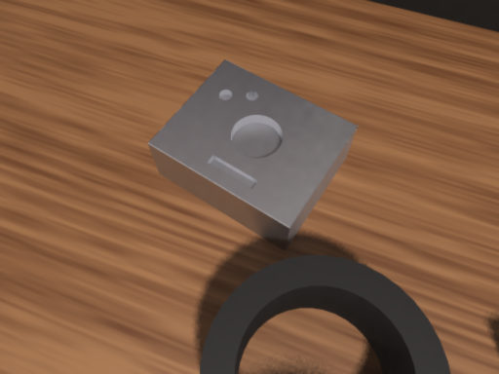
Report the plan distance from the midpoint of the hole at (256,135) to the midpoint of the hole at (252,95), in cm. 3.0
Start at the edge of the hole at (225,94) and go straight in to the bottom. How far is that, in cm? 0.4
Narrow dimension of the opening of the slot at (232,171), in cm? 0.6
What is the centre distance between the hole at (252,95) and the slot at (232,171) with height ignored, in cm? 5.5
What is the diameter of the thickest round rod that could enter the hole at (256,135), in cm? 3.0
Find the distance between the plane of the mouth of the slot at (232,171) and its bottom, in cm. 0.4
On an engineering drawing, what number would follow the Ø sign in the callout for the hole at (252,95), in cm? 0.7
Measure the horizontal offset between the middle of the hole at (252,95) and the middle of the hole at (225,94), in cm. 1.6
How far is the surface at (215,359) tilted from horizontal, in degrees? 0
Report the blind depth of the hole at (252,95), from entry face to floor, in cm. 0.6
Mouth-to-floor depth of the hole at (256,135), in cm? 0.8
